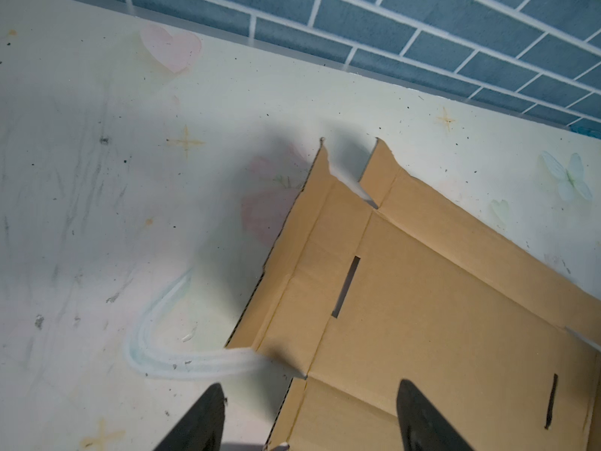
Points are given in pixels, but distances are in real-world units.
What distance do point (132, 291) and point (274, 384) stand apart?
0.429 ft

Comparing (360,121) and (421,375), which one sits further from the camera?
(360,121)

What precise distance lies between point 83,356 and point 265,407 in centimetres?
13.5

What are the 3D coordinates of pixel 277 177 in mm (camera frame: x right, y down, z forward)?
(-23, -43, 257)

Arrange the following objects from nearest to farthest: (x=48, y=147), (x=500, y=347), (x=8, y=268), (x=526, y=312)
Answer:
(x=8, y=268) → (x=48, y=147) → (x=500, y=347) → (x=526, y=312)

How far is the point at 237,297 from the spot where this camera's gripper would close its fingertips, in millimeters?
136

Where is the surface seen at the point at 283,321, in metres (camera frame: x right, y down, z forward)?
(-0.014, 0.076, 0.209)

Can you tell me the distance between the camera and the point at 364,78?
32.9cm

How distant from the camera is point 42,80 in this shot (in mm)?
223

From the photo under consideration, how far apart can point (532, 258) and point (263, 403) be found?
35.6 centimetres

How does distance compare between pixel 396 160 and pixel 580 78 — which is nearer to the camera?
pixel 396 160

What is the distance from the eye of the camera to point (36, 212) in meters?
0.194

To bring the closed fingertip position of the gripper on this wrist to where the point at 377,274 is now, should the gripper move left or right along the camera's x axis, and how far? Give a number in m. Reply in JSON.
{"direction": "right", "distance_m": 0.075}

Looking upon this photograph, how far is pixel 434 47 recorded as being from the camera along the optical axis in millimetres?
338

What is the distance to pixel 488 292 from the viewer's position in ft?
0.922

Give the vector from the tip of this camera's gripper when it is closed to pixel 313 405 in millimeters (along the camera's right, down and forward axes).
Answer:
(9, 83, 112)

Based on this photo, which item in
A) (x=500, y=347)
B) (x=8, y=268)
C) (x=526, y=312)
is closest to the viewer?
(x=8, y=268)

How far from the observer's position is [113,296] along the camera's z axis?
19.0 cm

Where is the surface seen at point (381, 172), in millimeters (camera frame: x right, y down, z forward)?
(88, -52, 276)

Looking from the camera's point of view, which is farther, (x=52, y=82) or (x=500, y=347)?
(x=500, y=347)

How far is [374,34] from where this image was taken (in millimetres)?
321

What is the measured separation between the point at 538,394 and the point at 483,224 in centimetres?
19.0

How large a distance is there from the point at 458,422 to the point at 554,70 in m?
0.464

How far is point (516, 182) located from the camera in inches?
14.30

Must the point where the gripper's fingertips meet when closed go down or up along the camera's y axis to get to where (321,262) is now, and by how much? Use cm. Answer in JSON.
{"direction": "up", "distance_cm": 2.5}

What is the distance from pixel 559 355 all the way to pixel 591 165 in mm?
345

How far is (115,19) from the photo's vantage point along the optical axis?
25.7 centimetres
